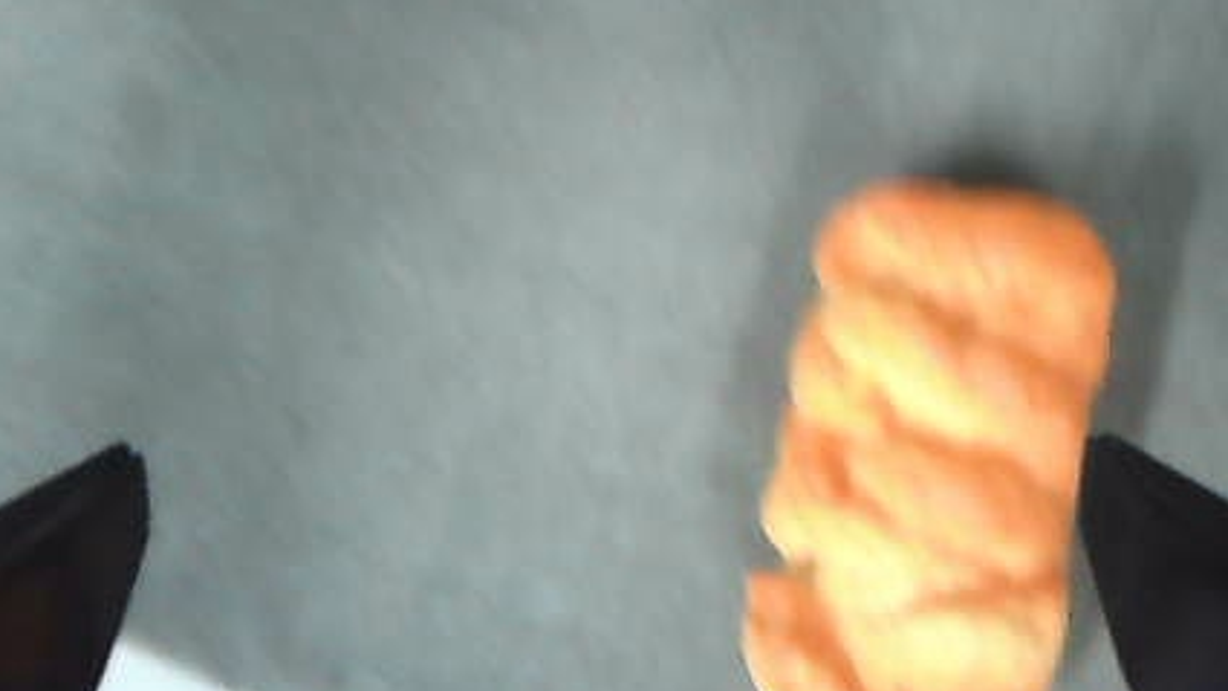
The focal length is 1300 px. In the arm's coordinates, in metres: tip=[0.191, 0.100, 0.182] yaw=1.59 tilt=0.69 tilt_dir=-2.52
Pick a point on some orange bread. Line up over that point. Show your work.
Orange bread: pixel (934, 472)
Spot straight below the gripper: (906, 452)
Offset right in the picture ≈ 0.005 m
Offset up in the picture ≈ -0.004 m
Picture right, in the arm's axes = (cos(yaw), sin(yaw)) = (cos(1.59), sin(1.59)) = (-0.019, 1.000)
Picture up, in the arm's axes = (-sin(yaw), cos(yaw)) = (-1.000, -0.019)
Move = offset right * picture right + offset up * picture up = 0.005 * (-0.019, 1.000) + (-0.004) * (-1.000, -0.019) = (0.004, 0.005) m
Target = tip + move = (0.191, 0.100) + (0.004, 0.005) = (0.195, 0.105) m
Distance to move = sqrt(0.004^2 + 0.005^2) = 0.006 m
Lined up before moving (within 0.02 m)? 0.006 < 0.02, so yes
